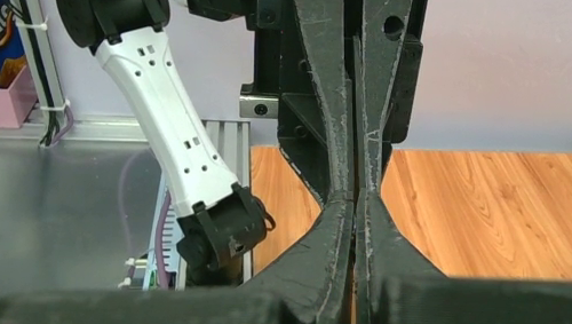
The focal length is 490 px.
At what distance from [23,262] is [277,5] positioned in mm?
575

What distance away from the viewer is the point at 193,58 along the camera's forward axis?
0.785 meters

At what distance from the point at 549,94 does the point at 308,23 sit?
835mm

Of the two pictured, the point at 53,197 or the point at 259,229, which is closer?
the point at 259,229

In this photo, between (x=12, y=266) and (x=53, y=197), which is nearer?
(x=12, y=266)

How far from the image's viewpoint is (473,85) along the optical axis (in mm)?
829

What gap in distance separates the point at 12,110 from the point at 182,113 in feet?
1.285

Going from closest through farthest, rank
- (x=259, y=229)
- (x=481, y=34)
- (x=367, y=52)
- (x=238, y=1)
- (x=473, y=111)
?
1. (x=367, y=52)
2. (x=238, y=1)
3. (x=259, y=229)
4. (x=481, y=34)
5. (x=473, y=111)

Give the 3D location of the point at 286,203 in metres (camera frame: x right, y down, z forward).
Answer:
(0.004, 0.061, 0.744)

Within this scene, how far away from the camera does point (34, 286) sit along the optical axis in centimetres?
62.0

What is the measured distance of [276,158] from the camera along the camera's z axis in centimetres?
81.1

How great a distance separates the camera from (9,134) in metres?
0.800

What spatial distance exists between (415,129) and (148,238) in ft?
1.635

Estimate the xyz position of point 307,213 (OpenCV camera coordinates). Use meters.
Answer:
(0.034, 0.075, 0.732)

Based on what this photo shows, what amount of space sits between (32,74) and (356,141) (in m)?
0.706

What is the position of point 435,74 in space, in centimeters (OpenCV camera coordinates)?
(25.7, -14.9, 81.1)

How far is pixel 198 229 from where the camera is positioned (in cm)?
52.4

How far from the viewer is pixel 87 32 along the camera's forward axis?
0.495 metres

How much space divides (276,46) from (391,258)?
14.2 centimetres

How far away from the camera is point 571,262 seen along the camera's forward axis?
2.290 feet

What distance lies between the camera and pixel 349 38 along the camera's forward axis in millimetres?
175

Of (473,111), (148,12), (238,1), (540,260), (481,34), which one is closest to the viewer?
(238,1)
